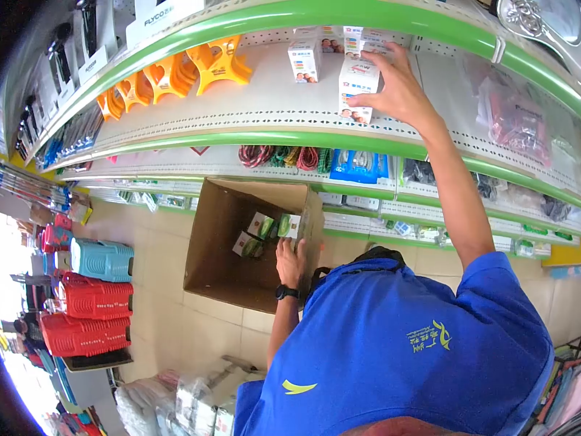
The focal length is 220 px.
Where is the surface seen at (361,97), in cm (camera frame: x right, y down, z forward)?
(11.0, -19.7, 31.1)

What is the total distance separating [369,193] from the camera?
71.0 cm

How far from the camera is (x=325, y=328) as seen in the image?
0.996 feet

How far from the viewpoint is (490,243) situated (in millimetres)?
262

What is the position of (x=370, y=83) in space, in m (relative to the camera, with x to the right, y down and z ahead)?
(0.117, -0.210, 0.283)

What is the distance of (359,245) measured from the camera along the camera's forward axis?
1606mm

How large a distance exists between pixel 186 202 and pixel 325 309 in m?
1.861

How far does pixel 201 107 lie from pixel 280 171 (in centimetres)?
36.8

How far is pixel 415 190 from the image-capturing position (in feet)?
2.225

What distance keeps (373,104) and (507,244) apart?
6.455ft

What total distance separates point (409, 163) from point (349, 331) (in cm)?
59.1

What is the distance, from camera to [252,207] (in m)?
1.068

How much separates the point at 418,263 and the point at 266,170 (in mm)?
1381

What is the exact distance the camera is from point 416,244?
1.449 metres

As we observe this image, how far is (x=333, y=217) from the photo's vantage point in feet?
4.757

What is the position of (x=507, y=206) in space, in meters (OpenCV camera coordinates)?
(0.893, -0.056, 0.595)

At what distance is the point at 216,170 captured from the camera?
86.0 centimetres
